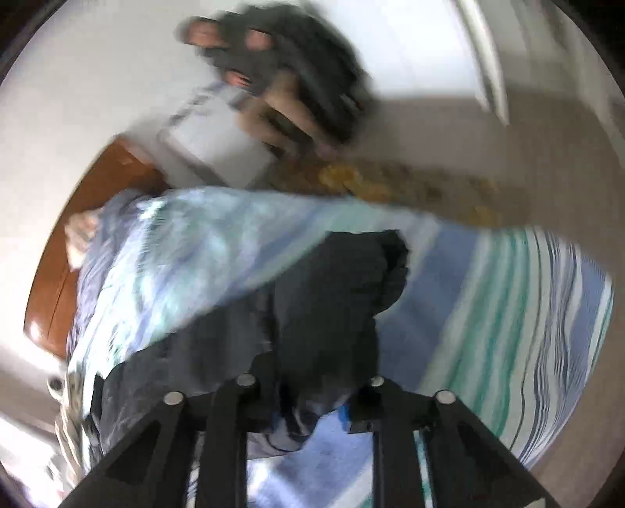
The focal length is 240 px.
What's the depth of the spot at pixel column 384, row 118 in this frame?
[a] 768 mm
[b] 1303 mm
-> b
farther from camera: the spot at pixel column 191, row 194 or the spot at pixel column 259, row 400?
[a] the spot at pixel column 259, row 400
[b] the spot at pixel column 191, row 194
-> b
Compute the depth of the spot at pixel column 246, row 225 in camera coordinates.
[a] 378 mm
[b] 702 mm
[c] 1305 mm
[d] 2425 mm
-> a
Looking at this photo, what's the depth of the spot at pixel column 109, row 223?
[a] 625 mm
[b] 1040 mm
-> b
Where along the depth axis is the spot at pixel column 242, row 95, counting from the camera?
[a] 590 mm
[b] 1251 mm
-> b
